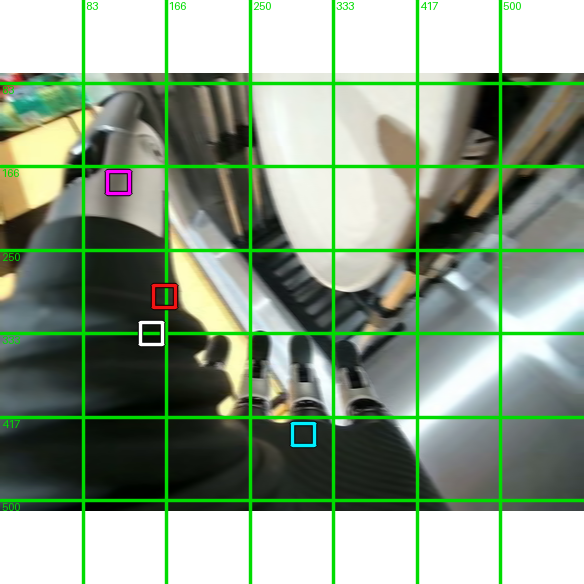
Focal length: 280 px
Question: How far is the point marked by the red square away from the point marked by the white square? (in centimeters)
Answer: 1.1

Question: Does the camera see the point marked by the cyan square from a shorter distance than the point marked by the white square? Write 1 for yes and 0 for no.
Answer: 0

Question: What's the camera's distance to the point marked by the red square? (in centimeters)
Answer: 6.9

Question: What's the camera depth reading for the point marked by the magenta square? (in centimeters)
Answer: 7.8

